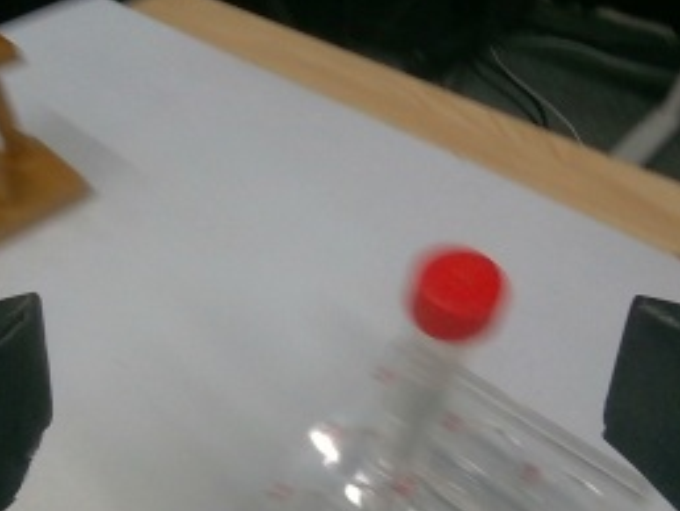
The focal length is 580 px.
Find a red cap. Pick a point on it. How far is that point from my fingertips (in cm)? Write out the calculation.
Where the fingertips would meet: at (313, 317), depth ≈ 11.2 cm
Red cap: at (459, 277), depth ≈ 12.7 cm
Ahead = object depth - fingertip depth = 12.7 - 11.2 = 1.5 cm
Right of the fingertips ≈ 3.4 cm
Down from the fingertips ≈ -0.8 cm
Distance = √(ahead² + right² + down²) = √(1.5² + 3.4² + (-0.8)²) = 3.8 cm
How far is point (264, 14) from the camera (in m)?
1.465
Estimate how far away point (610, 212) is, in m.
0.356
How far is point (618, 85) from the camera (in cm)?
160.7
